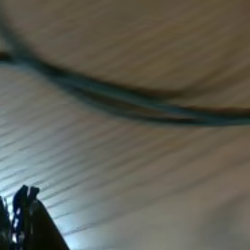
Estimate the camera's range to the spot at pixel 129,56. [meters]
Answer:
0.233
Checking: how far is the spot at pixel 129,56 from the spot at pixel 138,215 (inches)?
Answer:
3.5
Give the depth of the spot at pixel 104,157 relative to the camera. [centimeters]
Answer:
24.3
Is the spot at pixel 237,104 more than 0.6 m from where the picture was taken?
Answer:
No.
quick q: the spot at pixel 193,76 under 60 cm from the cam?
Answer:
Yes.
